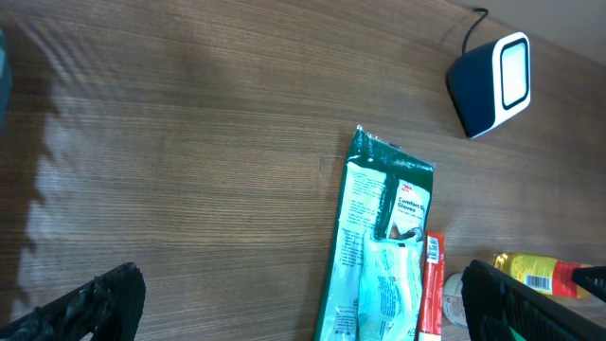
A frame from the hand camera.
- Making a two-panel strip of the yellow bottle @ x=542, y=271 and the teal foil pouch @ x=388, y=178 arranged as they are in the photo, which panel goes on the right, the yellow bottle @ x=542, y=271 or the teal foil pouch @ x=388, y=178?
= the yellow bottle
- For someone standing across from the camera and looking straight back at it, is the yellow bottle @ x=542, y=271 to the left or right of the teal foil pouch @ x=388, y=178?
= left
